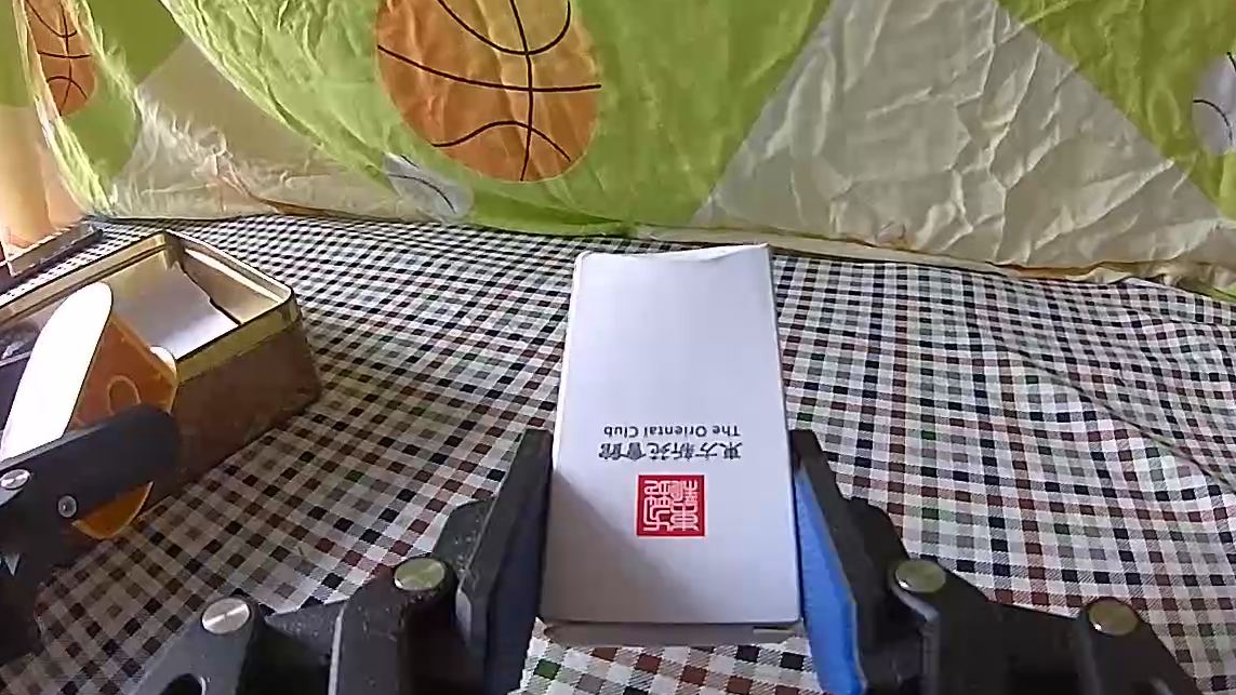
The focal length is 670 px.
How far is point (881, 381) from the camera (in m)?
0.302
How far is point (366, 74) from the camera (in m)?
0.404
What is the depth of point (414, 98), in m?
0.405
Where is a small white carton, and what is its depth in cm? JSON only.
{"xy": [670, 500], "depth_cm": 10.3}
